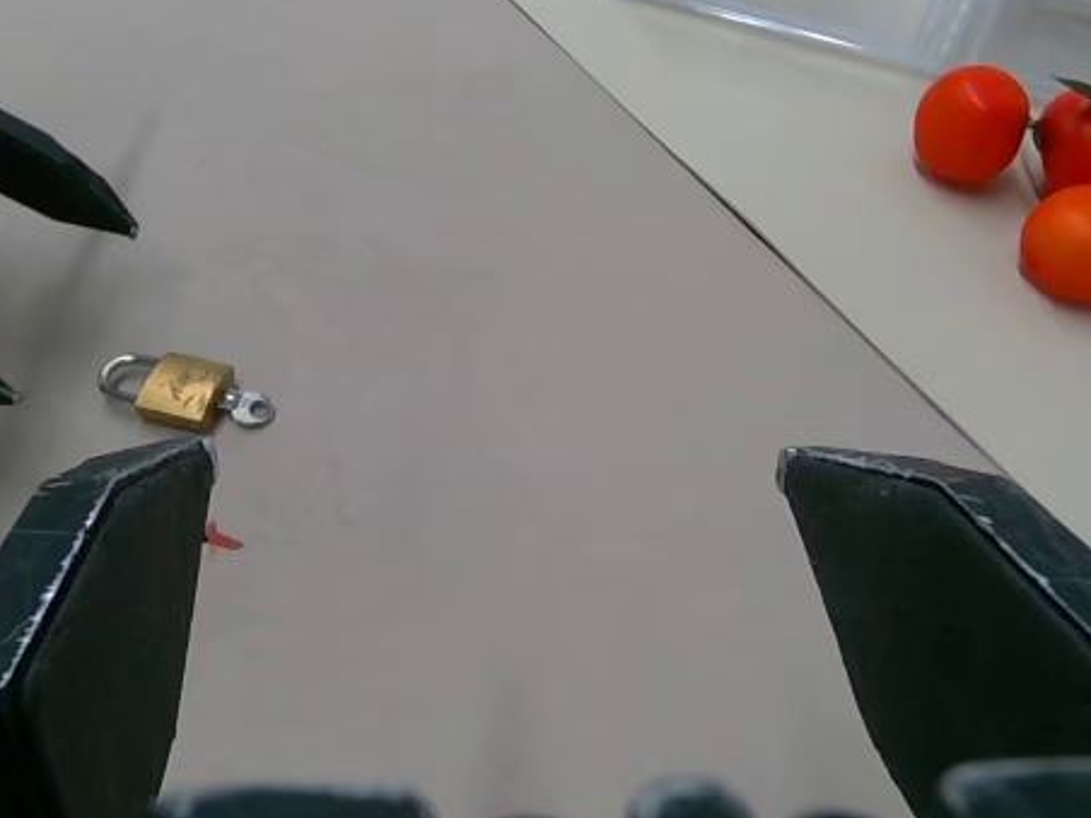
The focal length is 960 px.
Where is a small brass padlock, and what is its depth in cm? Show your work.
Pixel: (182, 392)
Edges: (99, 375), (274, 410)
Span in the image = √((274 − 99)² + (410 − 375)²) = 178 px
True span ≈ 5.7 cm
Distance from the camera = focal length × true span ÷ span in the image = 960 × 5.7 ÷ 178 = 30.7 cm
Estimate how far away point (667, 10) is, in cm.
45.6
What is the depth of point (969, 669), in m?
0.07
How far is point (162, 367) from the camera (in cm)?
29.0
